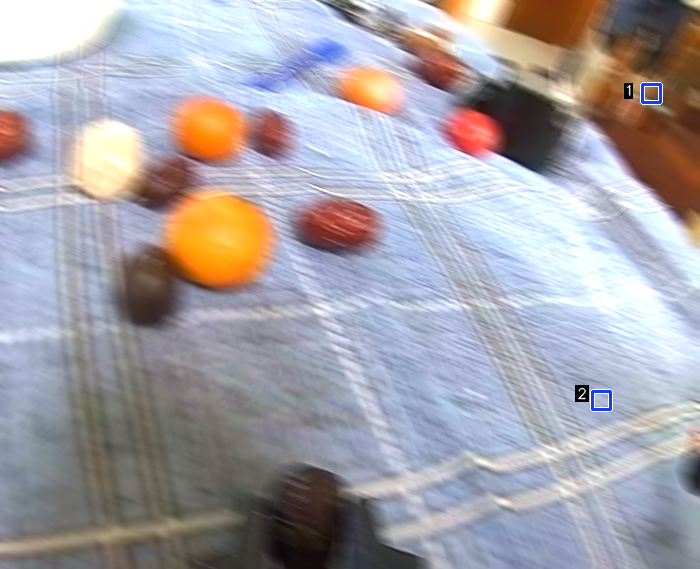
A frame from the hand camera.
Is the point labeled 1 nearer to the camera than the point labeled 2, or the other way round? point labeled 2
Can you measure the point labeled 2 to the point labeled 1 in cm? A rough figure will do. 322
